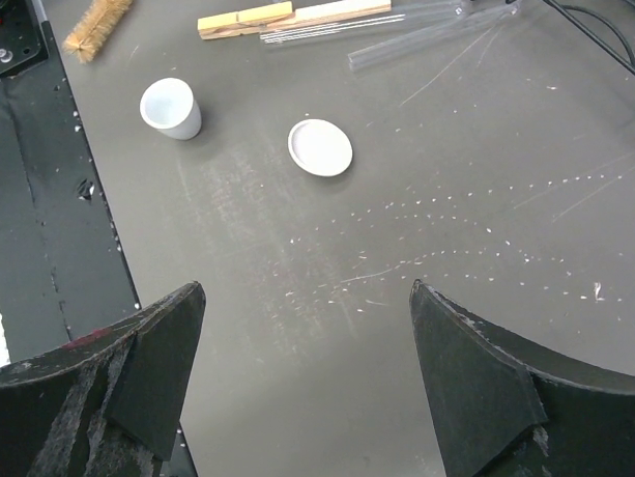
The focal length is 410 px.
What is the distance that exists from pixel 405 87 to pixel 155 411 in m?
0.31

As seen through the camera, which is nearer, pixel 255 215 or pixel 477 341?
pixel 477 341

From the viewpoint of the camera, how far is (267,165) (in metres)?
0.34

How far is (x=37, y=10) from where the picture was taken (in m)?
0.43

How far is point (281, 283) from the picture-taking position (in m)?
0.31

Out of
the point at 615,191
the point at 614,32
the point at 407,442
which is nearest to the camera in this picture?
the point at 407,442

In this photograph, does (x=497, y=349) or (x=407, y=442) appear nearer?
(x=497, y=349)

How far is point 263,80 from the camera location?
363mm

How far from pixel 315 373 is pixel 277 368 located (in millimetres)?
29

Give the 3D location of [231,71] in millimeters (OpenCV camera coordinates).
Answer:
(-79, -154, 371)

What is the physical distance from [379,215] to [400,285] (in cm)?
5.7

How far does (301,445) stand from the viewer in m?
0.28

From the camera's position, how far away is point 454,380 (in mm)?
105

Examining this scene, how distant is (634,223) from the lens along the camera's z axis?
286mm

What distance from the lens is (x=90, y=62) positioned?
399mm

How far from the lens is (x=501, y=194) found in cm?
30.6

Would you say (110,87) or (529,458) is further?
(110,87)

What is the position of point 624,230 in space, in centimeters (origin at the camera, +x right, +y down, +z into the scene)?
(21.8, -0.6, 28.6)

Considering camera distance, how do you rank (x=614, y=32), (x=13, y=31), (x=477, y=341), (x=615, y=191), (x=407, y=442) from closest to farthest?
(x=477, y=341)
(x=407, y=442)
(x=615, y=191)
(x=614, y=32)
(x=13, y=31)

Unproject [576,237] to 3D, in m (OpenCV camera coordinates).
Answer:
(0.186, 0.000, 0.289)

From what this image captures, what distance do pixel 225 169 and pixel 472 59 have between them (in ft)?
0.75

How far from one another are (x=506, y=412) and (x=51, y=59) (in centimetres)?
49.9

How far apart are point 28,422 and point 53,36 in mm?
489
